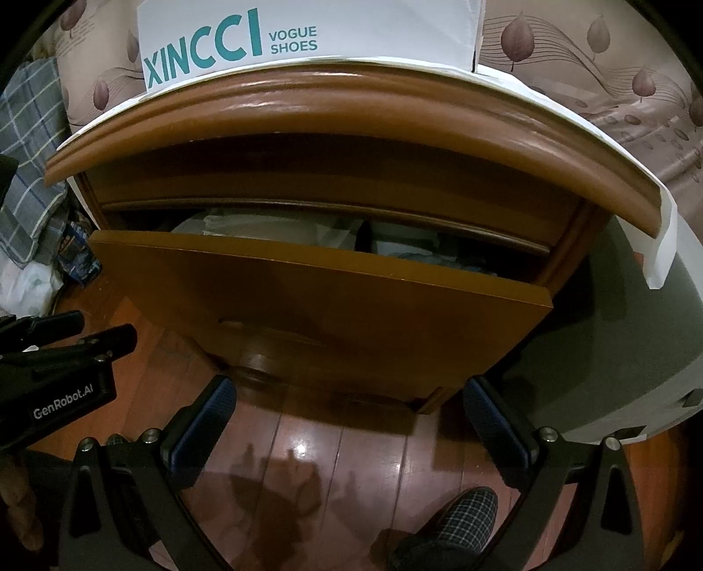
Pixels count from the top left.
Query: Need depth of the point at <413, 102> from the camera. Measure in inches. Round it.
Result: Estimated at 3 in.
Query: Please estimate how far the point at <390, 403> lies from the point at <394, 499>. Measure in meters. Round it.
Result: Estimated: 0.17 m.
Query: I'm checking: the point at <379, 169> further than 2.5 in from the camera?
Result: yes
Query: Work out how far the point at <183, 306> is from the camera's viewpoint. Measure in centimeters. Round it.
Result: It's 21 cm away.
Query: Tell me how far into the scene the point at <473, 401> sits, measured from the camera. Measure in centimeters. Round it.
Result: 9 cm.
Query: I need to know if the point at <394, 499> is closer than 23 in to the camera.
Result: yes
